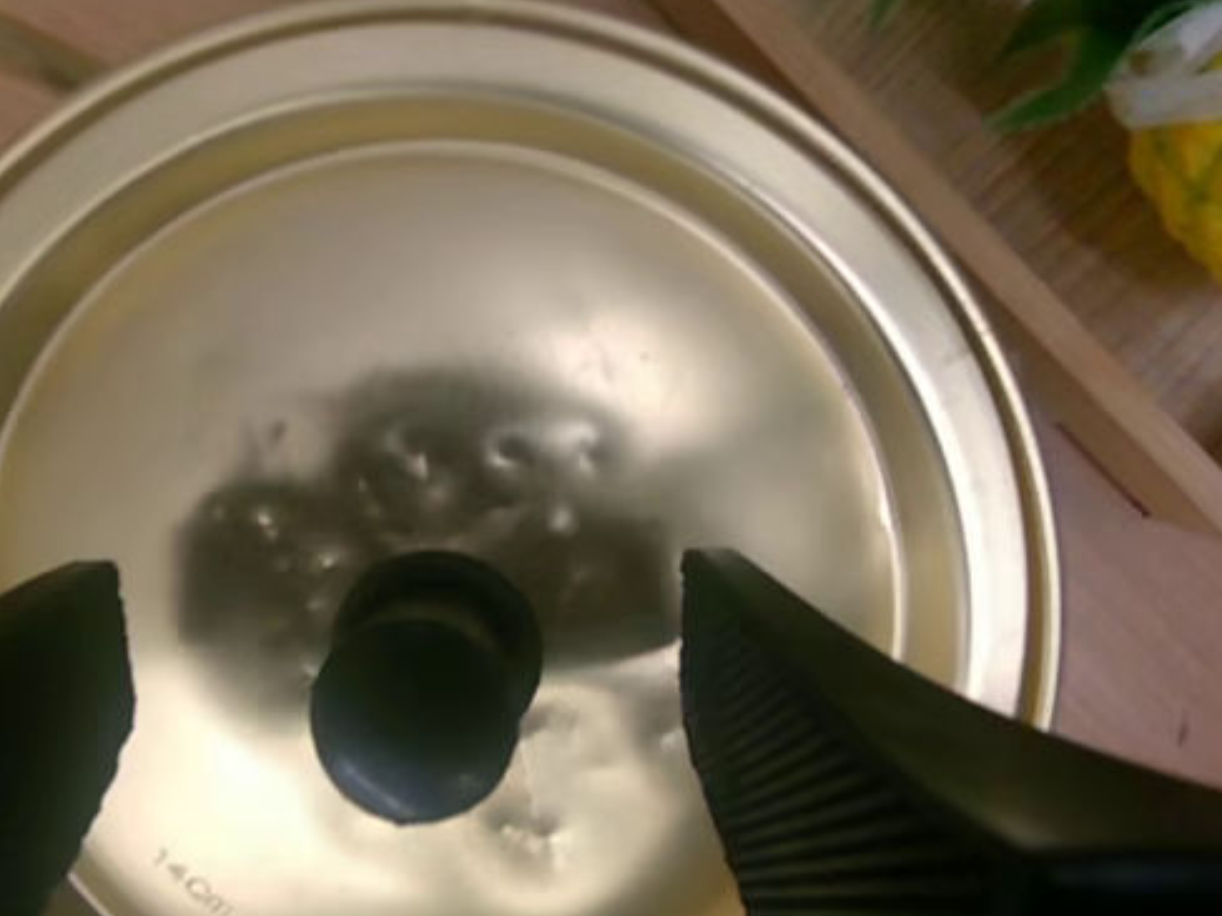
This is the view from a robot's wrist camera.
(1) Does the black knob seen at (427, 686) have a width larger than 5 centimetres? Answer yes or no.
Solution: no
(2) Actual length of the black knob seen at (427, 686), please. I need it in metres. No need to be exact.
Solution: 0.03 metres
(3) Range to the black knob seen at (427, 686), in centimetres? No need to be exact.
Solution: 11 centimetres
